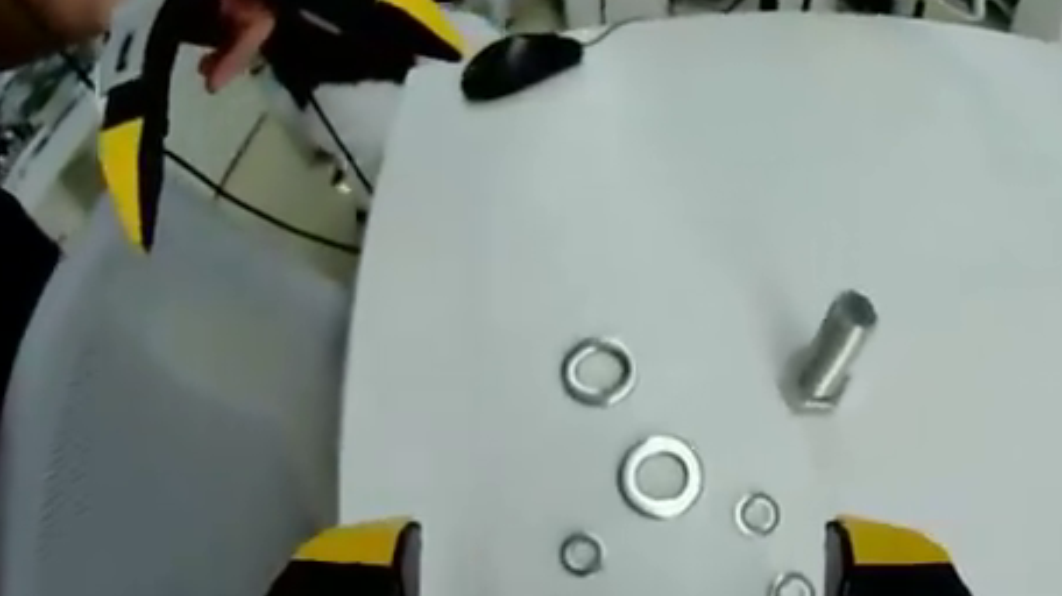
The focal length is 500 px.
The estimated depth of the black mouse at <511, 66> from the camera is 35.9 centimetres.
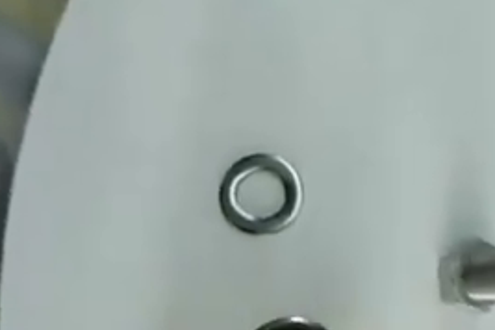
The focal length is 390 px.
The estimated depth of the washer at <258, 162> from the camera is 17.0 centimetres.
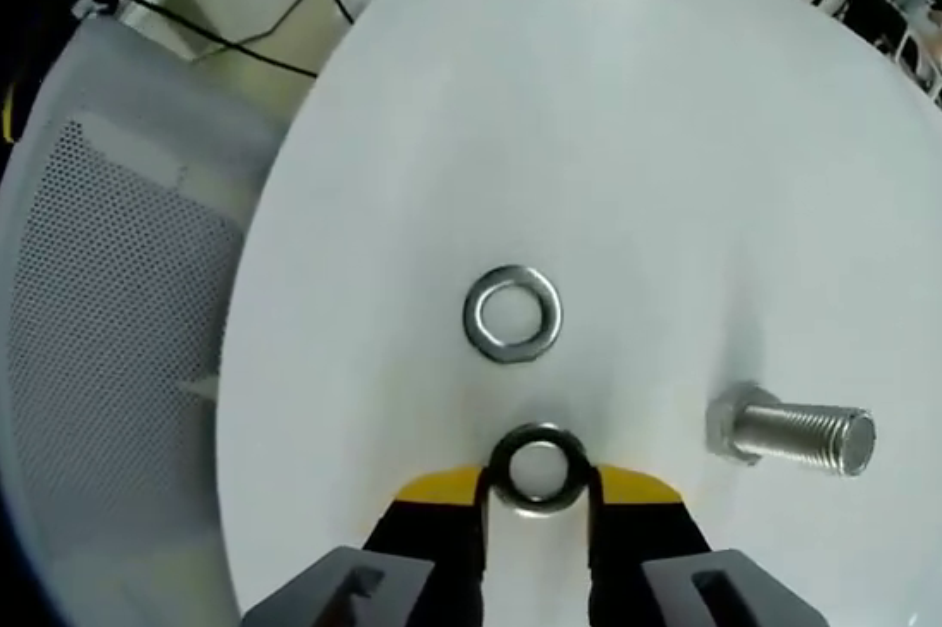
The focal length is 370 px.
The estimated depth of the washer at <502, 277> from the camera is 13.0 centimetres.
